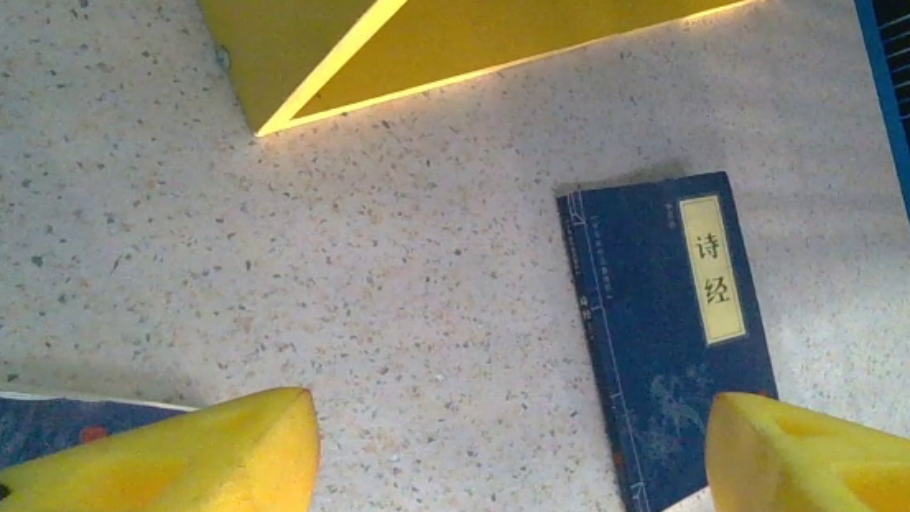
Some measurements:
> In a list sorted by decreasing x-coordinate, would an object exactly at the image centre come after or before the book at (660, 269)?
after
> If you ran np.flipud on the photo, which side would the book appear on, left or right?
right
